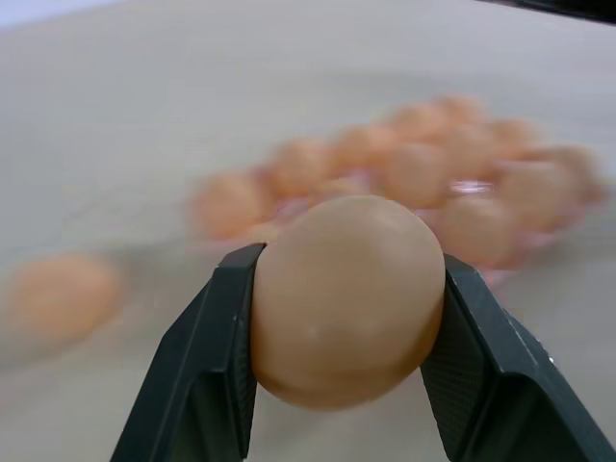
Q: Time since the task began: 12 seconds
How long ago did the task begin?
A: The task began 12 seconds ago.
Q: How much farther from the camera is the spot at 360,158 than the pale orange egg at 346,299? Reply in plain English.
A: Roughly 6.1 inches.
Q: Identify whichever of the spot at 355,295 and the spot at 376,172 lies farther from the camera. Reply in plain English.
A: the spot at 376,172
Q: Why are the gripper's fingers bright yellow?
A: They aren't; they're black.
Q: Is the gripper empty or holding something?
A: It is holding something between its two fingers.
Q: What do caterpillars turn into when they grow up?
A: Butterflies or moths.
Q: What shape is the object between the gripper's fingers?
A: It is rounded, like an egg.
